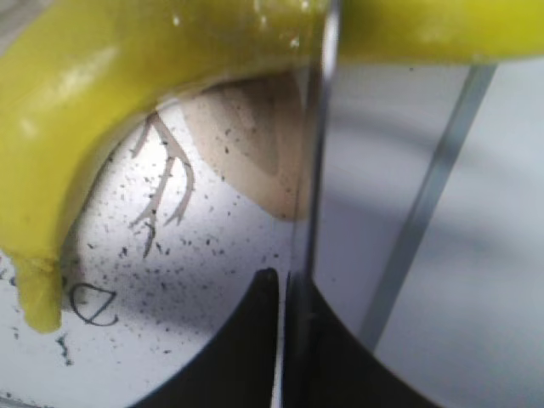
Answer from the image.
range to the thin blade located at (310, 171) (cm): 13.6
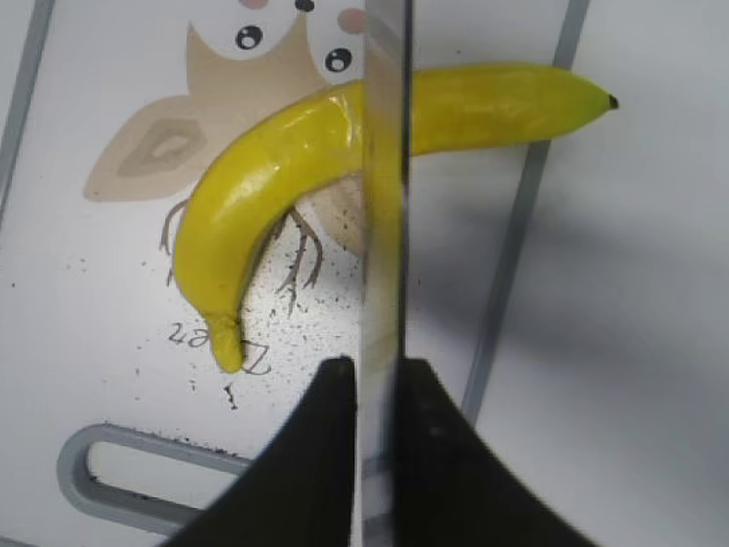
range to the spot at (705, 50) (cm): 26.7
